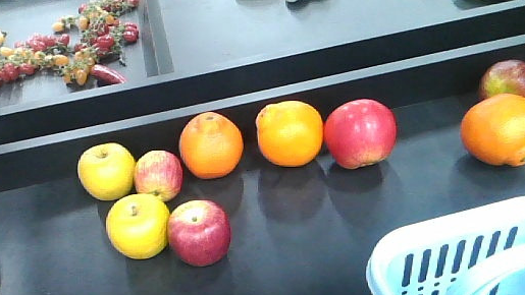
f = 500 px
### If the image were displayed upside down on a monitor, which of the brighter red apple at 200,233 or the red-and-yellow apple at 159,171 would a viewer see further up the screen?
the brighter red apple

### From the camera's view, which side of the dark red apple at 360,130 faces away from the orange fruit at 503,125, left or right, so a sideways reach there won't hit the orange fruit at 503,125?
left

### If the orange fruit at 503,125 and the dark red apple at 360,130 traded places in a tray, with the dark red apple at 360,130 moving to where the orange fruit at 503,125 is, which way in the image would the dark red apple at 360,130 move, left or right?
right

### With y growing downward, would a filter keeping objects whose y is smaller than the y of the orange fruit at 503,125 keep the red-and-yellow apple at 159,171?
no

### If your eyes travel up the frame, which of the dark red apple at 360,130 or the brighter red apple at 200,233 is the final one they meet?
the dark red apple

